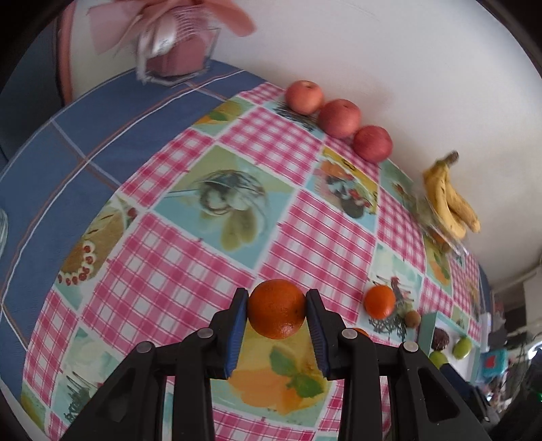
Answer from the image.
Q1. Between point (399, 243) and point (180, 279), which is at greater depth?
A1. Point (399, 243)

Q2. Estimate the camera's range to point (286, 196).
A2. About 23.8 centimetres

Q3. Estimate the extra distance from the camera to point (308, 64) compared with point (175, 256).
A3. About 14.5 centimetres

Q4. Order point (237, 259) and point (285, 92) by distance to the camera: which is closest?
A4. Point (237, 259)

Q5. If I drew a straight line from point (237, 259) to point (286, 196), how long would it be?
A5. About 9.5 centimetres

